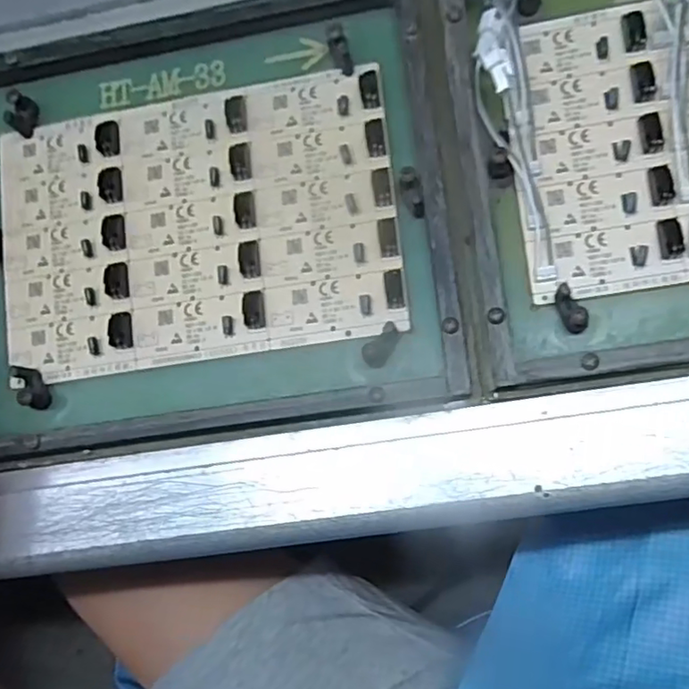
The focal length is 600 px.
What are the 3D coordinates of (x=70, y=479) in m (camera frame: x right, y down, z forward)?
(-0.123, 0.063, 0.280)

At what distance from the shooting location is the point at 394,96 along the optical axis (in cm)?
29.4

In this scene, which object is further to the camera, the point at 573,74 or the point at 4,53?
the point at 4,53

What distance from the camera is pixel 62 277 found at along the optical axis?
12.21 inches

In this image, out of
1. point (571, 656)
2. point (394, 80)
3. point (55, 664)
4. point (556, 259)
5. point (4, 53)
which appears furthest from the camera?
point (55, 664)

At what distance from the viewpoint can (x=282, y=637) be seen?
1.392 ft

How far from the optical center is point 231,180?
0.302 m

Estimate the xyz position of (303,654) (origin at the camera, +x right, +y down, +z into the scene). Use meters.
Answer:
(-0.029, 0.230, 0.422)

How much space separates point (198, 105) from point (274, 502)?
0.640 ft

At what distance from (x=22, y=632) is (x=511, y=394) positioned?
1036 mm

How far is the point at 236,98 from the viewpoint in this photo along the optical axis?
31.0 centimetres

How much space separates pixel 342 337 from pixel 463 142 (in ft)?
0.334

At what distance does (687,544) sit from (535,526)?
0.116 metres

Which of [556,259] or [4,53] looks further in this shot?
[4,53]

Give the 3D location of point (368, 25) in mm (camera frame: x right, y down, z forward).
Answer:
(13, -146, 300)

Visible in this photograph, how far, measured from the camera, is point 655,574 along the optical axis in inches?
15.41

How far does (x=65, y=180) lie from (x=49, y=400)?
10.8 cm

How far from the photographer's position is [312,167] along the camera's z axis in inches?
11.69

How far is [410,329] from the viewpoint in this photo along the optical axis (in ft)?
0.890

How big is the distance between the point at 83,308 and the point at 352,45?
6.96 inches

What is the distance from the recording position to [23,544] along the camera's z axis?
275 millimetres

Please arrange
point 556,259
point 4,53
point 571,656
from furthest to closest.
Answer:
point 571,656
point 4,53
point 556,259

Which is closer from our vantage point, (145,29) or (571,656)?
(145,29)
